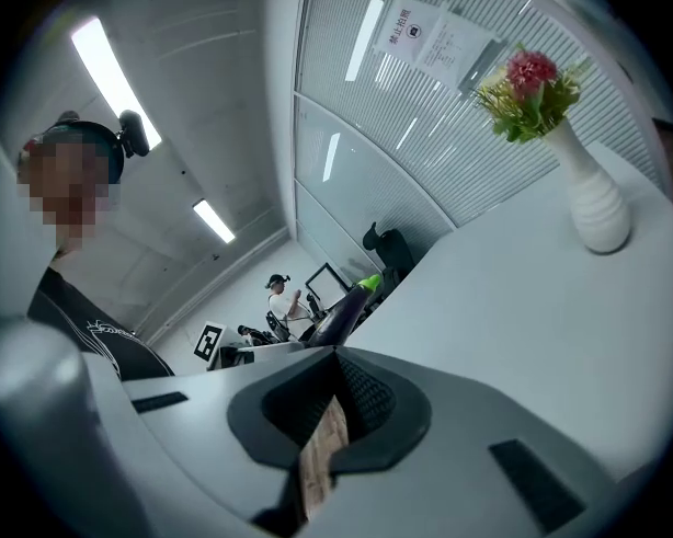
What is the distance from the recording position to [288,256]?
4.219 m

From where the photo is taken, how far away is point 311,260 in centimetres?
422.6

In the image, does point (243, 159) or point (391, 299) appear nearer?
point (391, 299)

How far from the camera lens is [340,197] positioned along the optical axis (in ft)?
5.523

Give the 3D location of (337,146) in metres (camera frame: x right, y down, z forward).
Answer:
(0.001, -1.035, 1.208)

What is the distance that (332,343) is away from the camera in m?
0.184

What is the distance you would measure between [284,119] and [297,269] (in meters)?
3.207

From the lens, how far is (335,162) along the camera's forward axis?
1364 mm

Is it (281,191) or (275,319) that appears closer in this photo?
(275,319)

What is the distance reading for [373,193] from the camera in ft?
4.217

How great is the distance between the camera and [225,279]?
12.212 feet

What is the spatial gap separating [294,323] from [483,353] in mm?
2028

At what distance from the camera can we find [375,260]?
1.976 meters

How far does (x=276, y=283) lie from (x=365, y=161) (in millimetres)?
1783

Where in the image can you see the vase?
[591,199]

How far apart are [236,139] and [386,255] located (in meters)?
3.018

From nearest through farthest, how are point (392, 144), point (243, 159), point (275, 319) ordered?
point (392, 144) → point (275, 319) → point (243, 159)

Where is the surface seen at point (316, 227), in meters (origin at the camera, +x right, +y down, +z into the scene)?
(-0.343, -0.704, 2.738)
